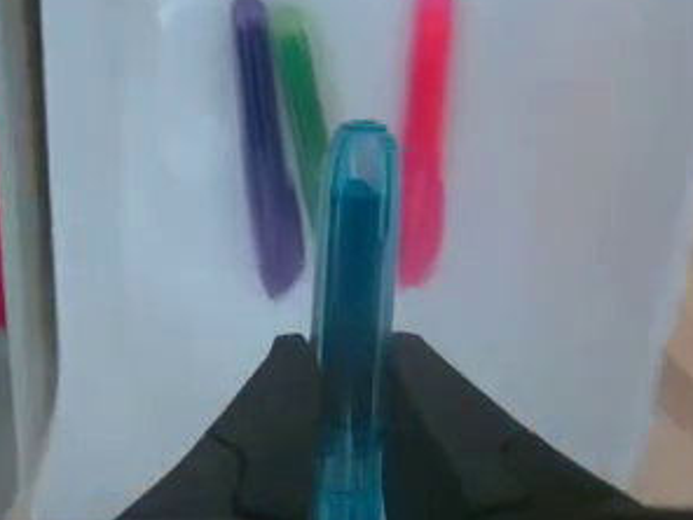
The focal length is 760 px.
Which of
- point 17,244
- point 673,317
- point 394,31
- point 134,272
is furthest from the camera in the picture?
point 673,317

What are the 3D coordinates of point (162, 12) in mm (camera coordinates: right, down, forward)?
(-52, -69, 208)

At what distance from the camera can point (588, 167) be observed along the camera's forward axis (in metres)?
0.234

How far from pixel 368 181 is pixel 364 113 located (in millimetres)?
130

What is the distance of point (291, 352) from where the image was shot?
9.9 centimetres

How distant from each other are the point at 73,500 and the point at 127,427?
39mm

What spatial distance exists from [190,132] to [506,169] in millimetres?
95

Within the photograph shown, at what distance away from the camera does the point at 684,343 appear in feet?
0.864

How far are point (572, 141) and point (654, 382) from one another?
3.60 inches

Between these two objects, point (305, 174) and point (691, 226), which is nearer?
point (305, 174)

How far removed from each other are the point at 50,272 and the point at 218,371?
0.289ft

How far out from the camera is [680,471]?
11.16 inches

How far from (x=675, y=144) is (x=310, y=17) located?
11.5 centimetres

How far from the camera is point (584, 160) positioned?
0.233 m

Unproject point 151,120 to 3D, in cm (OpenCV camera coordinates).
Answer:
(-5.8, -4.1, 21.9)

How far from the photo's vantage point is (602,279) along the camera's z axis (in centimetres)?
24.8

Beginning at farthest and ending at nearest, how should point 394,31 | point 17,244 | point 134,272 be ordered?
point 134,272
point 394,31
point 17,244

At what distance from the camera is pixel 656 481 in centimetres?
28.5

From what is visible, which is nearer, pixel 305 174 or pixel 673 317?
pixel 305 174

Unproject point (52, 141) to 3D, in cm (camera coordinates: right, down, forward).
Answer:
(-8.8, -3.5, 21.9)

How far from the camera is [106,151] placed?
221 millimetres

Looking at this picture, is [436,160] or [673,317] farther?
[673,317]

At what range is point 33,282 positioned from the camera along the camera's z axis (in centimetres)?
16.7
